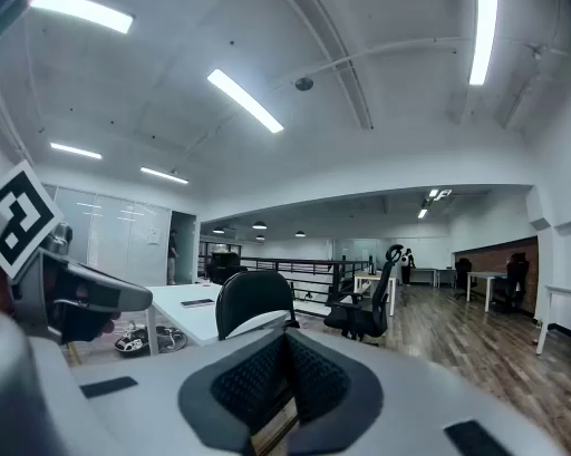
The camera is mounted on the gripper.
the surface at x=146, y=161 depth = 419 cm
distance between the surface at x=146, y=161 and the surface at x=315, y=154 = 493 cm
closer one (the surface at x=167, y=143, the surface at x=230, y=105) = the surface at x=230, y=105
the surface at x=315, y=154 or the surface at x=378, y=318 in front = the surface at x=378, y=318
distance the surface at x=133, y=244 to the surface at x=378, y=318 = 586 cm
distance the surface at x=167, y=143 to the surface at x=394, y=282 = 636 cm
